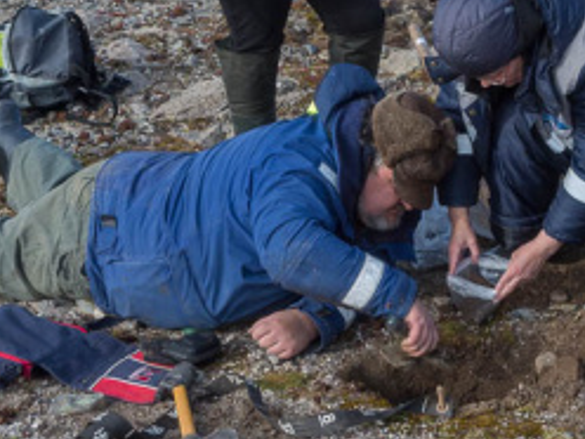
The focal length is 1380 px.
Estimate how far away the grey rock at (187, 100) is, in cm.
741.8
